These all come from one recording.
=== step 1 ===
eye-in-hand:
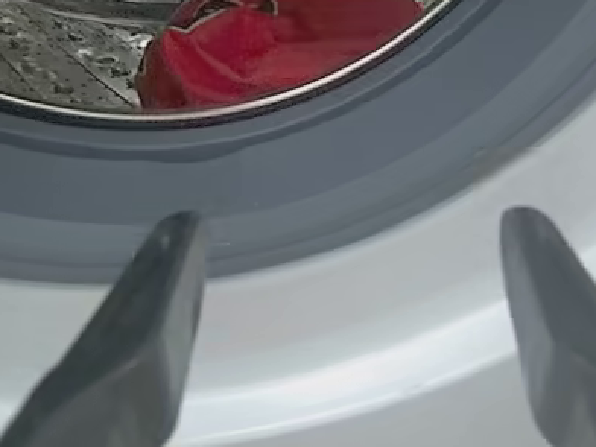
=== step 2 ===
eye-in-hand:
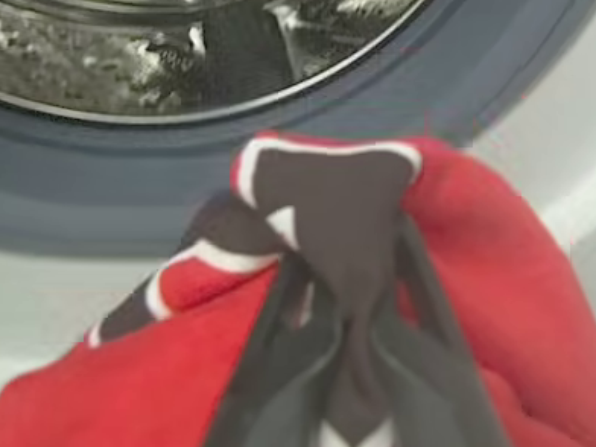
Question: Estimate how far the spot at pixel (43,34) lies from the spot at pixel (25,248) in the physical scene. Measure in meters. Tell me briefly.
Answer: 0.362 m or so.

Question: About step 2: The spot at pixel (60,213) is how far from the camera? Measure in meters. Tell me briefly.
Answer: I'd estimate 0.307 m.

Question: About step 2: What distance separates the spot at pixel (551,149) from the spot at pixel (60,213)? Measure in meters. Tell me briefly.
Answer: 0.212 m or so.

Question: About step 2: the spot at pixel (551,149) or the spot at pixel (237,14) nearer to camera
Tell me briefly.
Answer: The spot at pixel (551,149) is nearer.

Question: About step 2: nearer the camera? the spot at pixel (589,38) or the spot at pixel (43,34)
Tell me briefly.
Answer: The spot at pixel (589,38), I think.

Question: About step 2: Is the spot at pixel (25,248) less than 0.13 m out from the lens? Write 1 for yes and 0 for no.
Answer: 0

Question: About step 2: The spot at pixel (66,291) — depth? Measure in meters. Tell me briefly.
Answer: Somewhere near 0.338 m.

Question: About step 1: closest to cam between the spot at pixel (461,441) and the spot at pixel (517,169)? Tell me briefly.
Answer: Pretty sure it's the spot at pixel (517,169).

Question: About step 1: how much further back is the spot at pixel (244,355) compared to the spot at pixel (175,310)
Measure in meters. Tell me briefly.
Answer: I'd say 0.215 m.

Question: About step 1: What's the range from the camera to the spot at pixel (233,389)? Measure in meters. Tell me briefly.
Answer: It's roughly 0.321 m from the lens.

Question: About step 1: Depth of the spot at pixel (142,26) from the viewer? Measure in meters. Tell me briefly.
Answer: 0.584 m.

